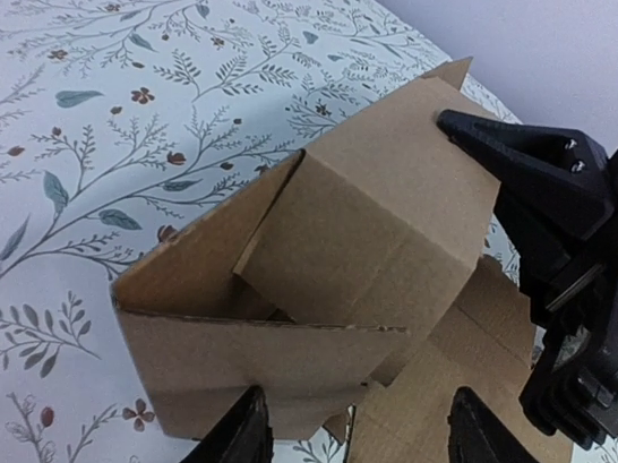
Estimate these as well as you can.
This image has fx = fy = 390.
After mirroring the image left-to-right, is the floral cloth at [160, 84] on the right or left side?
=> Right
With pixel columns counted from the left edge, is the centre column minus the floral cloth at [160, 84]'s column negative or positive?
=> Positive
